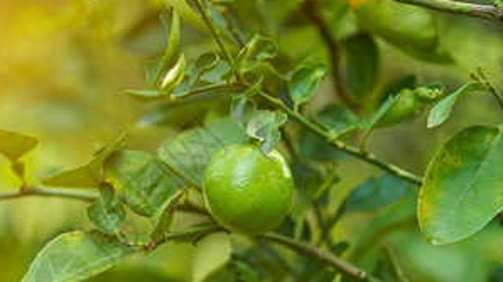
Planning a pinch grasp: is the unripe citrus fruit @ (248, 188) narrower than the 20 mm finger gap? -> no
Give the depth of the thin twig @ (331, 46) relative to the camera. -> 809 mm
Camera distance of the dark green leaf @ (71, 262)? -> 662 mm
